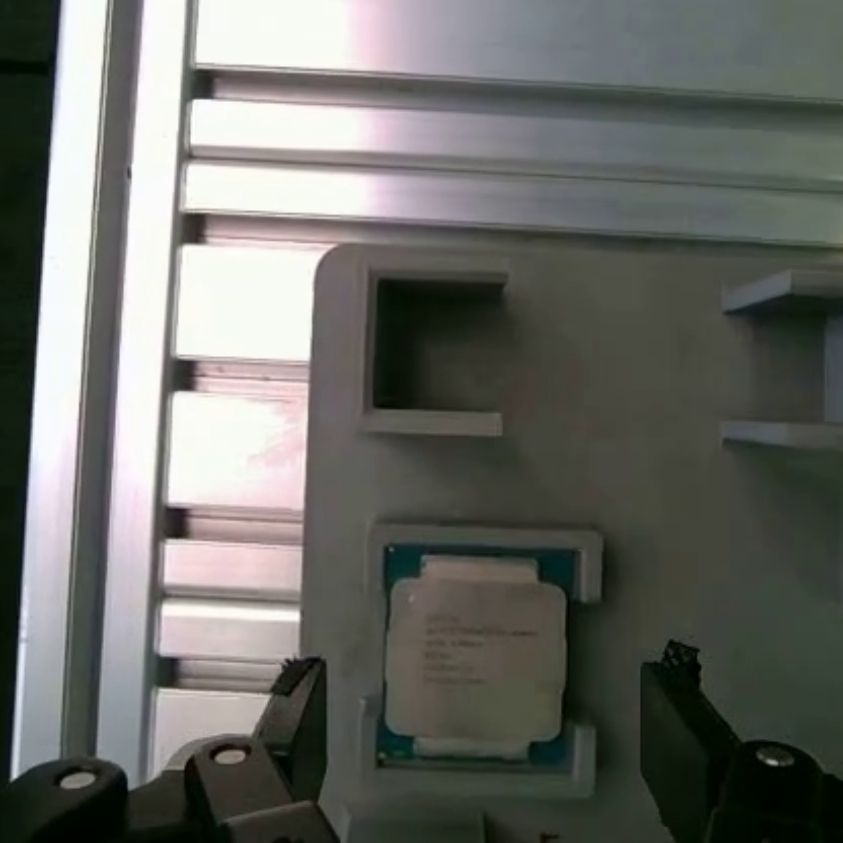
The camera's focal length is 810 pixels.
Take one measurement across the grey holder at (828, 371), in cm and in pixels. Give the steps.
True span ≈ 3.9 cm
Endpoints: (828, 270), (828, 448)
Span in pixels = 448 − 270 = 178 px
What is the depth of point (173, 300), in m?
0.218
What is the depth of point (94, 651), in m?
0.217
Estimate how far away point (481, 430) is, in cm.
17.1
